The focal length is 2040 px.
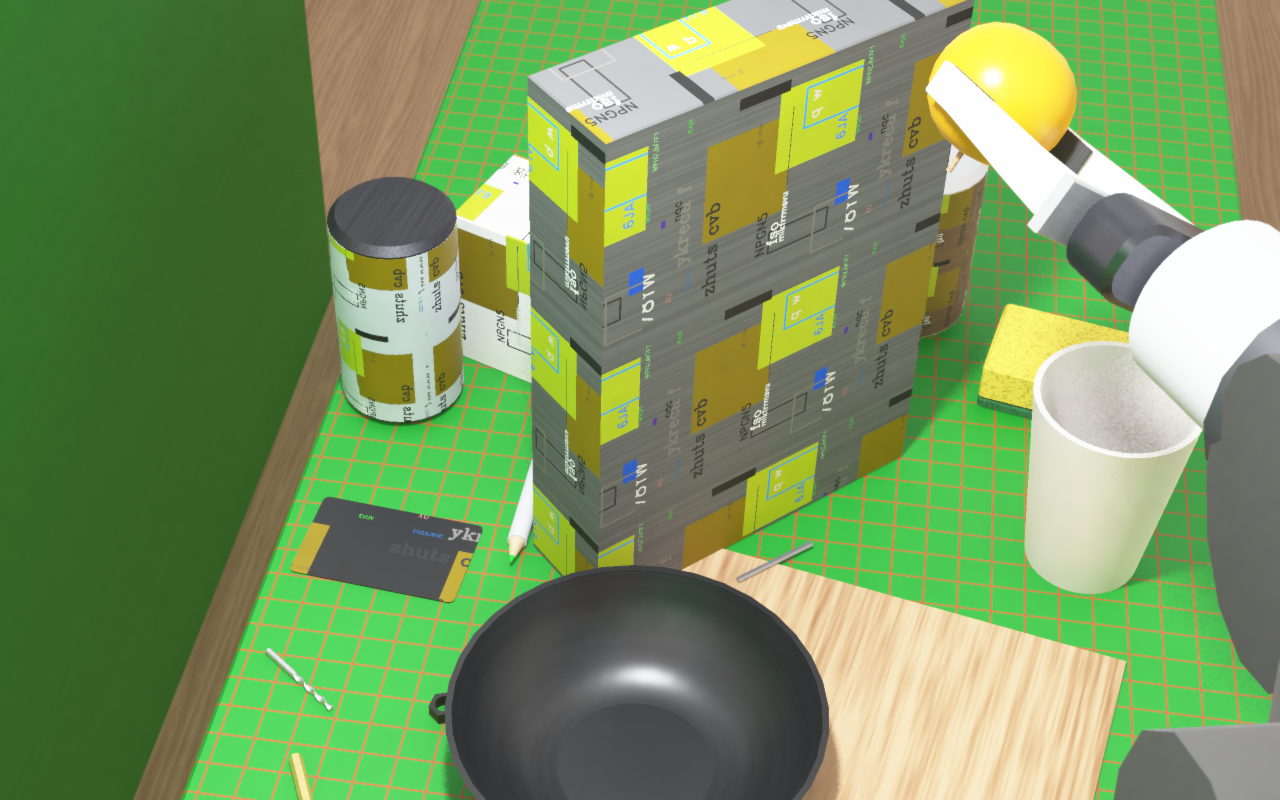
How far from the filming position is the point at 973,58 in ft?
2.658

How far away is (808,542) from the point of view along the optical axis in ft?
3.414

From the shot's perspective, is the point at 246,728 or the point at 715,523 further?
the point at 715,523

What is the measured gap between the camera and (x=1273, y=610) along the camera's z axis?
0.632 m

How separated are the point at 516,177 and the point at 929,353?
0.255m

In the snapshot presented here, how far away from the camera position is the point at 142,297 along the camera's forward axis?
1533 millimetres

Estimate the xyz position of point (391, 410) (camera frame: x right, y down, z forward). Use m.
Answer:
(-0.133, 0.006, 1.091)

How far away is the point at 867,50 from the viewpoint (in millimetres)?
877

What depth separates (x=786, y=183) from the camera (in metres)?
0.896

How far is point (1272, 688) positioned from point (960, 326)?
1.820 feet

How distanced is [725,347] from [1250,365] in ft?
1.098

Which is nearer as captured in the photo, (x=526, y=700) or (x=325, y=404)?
(x=526, y=700)

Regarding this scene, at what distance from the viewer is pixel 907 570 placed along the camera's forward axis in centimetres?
103.4

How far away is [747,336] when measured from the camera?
3.102 feet

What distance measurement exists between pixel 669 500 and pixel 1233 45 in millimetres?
1752

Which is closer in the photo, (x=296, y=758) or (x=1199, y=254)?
(x=1199, y=254)

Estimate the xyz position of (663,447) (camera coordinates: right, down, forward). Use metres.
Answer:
(0.011, 0.022, 0.957)
